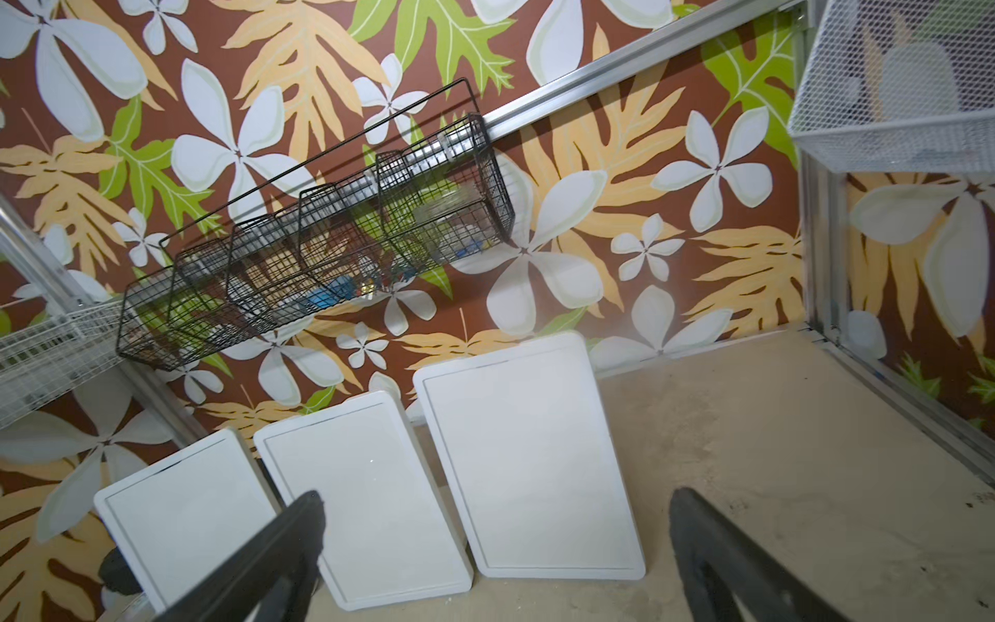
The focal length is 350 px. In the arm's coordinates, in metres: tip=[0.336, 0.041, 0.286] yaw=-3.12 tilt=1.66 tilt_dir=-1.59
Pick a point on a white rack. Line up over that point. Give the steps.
White rack: pixel (872, 132)
Going straight down, the gripper lands: below the picture
Error right in the picture ≈ 0.251 m
Error up in the picture ≈ 0.168 m
Picture right, in the arm's axes = (cos(yaw), sin(yaw)) = (cos(-3.12), sin(-3.12)) = (-1.000, -0.022)
Picture up, in the arm's axes = (-sin(yaw), cos(yaw)) = (0.022, -1.000)
Move = error right × picture right + error up × picture up = 0.251 × (-1.000, -0.022) + 0.168 × (0.022, -1.000) = (-0.247, -0.174) m
New position = tip + move = (0.336, 0.041) + (-0.247, -0.174) = (0.089, -0.133) m
Length of the move = √((-0.247)² + (-0.174)²) = 0.302 m
Lined up already (within 0.02 m)? 0.302 ≥ 0.02, so no
